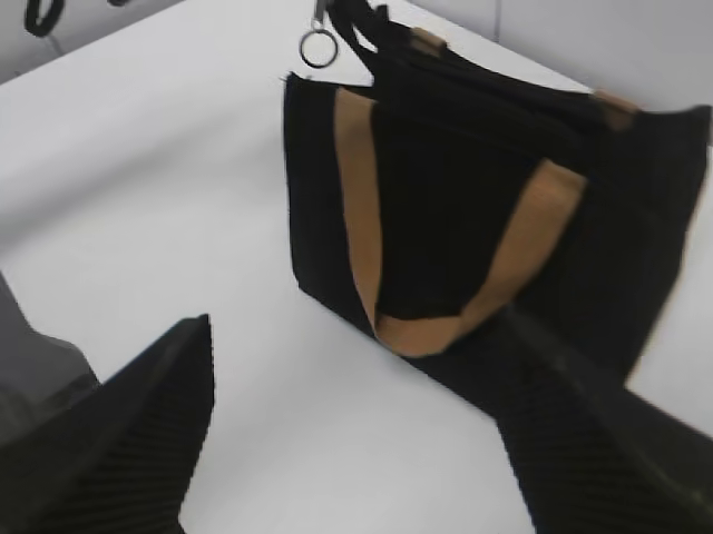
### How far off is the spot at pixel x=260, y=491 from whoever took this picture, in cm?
Approximately 37.8 cm.

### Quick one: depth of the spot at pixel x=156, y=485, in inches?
Approximately 3.6 in.

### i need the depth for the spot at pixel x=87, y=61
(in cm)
Approximately 71.3 cm.

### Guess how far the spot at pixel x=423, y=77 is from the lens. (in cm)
Approximately 33.8 cm.

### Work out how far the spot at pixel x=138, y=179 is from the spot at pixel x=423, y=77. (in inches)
Approximately 14.0 in.

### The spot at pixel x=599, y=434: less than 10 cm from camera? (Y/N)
Y.

